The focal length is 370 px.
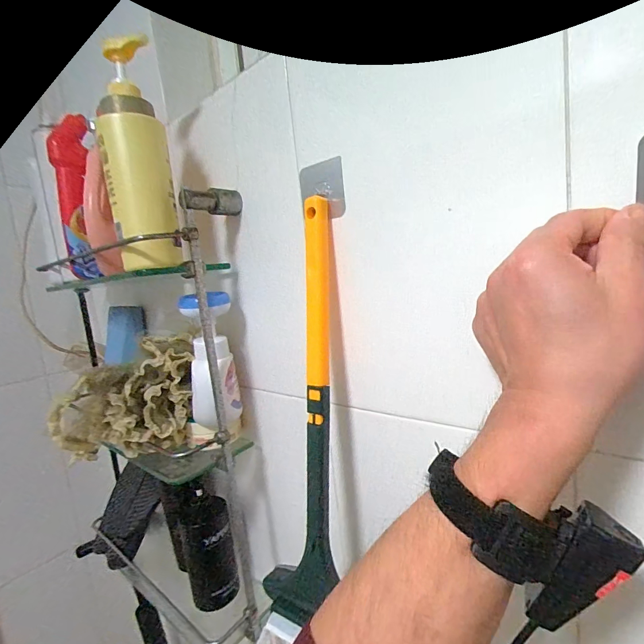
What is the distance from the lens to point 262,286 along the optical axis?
526mm

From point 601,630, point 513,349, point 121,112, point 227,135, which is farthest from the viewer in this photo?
point 227,135

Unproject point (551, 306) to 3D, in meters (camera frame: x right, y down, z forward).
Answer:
(0.127, -0.009, 0.202)

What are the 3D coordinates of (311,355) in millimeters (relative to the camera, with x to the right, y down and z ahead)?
(-11, 34, 376)

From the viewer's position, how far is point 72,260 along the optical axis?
0.553 m

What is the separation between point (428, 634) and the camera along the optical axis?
18.9cm

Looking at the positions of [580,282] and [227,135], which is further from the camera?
[227,135]

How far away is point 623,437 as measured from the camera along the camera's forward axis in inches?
10.38

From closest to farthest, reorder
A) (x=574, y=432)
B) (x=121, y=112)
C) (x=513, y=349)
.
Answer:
(x=574, y=432), (x=513, y=349), (x=121, y=112)

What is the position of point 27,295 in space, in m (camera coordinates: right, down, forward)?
(-0.563, -0.051, 0.702)

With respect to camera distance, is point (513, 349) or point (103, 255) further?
point (103, 255)

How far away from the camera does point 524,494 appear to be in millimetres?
192

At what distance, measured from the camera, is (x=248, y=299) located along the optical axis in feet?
1.699

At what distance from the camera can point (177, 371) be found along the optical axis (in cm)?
48.1

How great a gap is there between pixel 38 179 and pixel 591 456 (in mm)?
751

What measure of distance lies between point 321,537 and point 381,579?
7.47 inches

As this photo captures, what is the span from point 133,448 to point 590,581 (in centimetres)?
51.2

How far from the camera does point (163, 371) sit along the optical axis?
0.486 metres

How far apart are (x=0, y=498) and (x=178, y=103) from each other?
891 mm

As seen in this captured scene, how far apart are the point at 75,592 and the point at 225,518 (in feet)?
2.394

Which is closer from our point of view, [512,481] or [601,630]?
[512,481]

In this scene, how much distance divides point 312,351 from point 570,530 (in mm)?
242

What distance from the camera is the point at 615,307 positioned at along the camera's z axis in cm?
19.1
